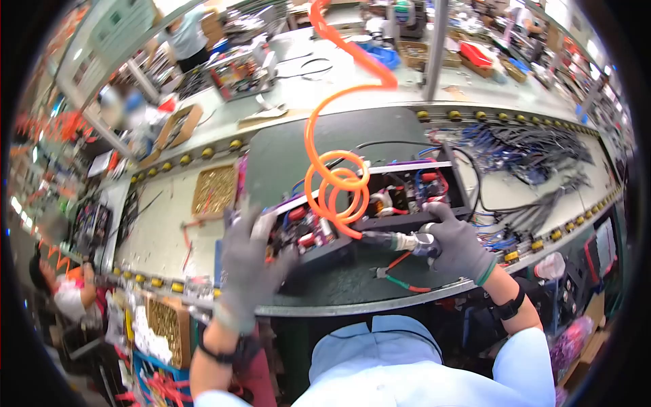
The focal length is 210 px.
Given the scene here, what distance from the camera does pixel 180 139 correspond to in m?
0.775

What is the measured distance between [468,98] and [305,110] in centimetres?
68.6

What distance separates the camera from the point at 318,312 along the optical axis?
0.433m

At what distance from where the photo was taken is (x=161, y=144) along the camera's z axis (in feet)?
2.724

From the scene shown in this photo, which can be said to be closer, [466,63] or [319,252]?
[319,252]

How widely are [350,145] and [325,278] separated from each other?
0.387 metres

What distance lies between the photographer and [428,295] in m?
0.399

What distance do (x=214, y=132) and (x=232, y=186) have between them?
292mm

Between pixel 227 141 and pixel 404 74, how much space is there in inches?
31.47

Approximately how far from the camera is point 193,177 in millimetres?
825

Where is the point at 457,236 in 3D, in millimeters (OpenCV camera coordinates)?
(213, 60, 276)

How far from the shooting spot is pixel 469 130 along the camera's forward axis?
624mm

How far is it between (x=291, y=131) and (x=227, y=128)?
0.995ft

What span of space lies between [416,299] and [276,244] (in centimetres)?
34.1

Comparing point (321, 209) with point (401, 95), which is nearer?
point (321, 209)

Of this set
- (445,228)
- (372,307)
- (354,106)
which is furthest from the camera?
(354,106)

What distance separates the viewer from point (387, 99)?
0.702 meters

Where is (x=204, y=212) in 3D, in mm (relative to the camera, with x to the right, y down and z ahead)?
(-440, 52, 680)

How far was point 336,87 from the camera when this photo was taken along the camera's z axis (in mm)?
805

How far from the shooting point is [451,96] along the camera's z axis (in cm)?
64.8

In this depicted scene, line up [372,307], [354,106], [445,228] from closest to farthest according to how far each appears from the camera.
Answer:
[445,228], [372,307], [354,106]

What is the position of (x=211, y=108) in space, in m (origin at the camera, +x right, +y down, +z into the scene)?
(-0.565, -0.459, 0.875)
